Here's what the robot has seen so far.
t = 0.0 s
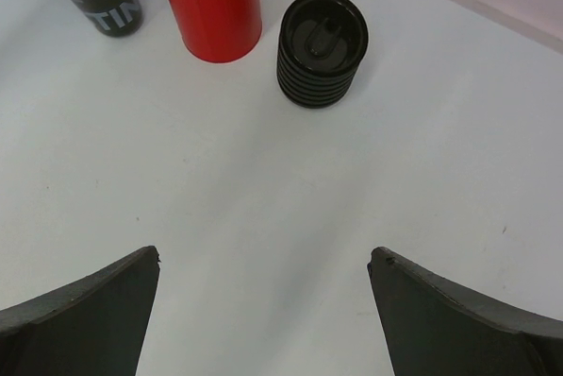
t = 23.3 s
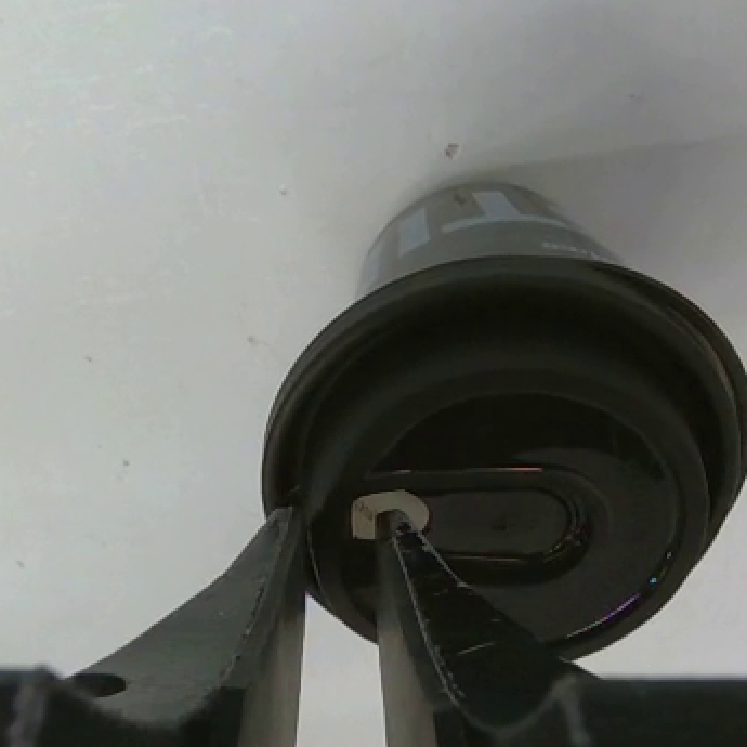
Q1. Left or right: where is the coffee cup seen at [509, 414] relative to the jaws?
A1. right

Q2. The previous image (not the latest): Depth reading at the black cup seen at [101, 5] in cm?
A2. ~41.3 centimeters

